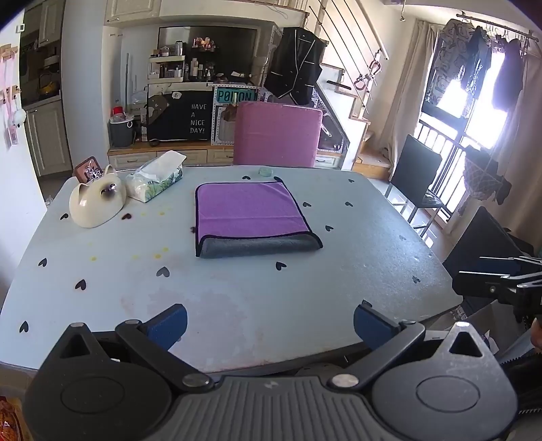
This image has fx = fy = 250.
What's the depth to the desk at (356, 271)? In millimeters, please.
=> 579
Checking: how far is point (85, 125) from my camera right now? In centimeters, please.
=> 162
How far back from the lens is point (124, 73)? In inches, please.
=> 68
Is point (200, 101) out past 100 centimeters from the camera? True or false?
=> true
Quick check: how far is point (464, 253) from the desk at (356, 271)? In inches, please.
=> 35
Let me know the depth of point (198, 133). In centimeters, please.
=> 210
